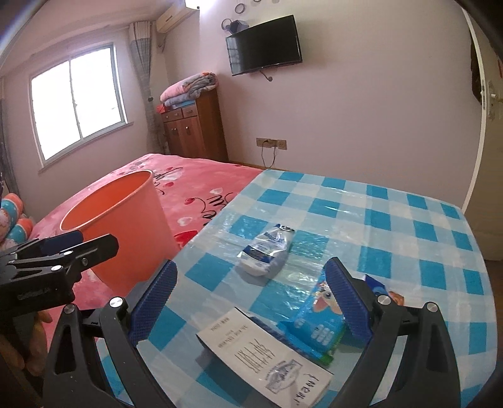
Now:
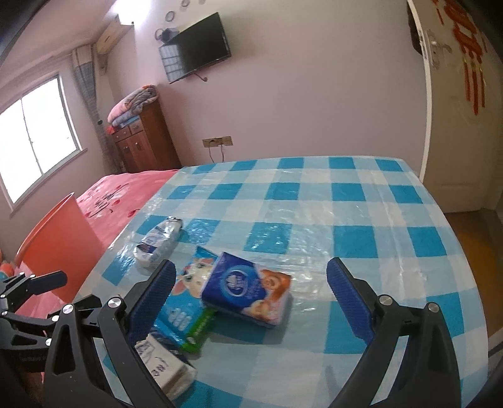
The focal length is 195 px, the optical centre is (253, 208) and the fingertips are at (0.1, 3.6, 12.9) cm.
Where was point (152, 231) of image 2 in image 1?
[260, 237]
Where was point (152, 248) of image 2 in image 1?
[269, 257]
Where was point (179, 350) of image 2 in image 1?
[319, 363]
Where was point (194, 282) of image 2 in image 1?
[334, 300]
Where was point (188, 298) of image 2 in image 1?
[330, 314]
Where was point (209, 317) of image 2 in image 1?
[345, 331]
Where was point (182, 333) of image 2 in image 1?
[325, 347]
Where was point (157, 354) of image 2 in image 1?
[306, 371]
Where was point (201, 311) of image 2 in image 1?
[342, 326]
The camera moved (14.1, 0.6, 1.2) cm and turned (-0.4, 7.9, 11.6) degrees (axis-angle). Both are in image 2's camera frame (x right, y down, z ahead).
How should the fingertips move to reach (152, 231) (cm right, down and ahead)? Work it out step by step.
In image 1: (260, 237)
Lens distortion: too large to triangulate
Depth ~ 27.6 cm
Right of the camera ~ -16.0 cm
Down from the camera ~ 3.7 cm
From the fingertips = (right, down, depth) - fingertips = (-16.0, 3.7, 27.6) - (0.1, 3.6, 12.9) = (-16.1, 0.1, 14.7) cm
Between the fingers? no
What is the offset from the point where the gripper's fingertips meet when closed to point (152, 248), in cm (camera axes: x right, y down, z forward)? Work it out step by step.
In image 1: (269, 257)
Lens distortion: too large to triangulate
Depth ~ 24.4 cm
Right of the camera ~ -14.2 cm
Down from the camera ~ 5.7 cm
From the fingertips = (right, down, depth) - fingertips = (-14.2, 5.7, 24.4) - (0.1, 3.6, 12.9) = (-14.3, 2.1, 11.5) cm
Between the fingers? no
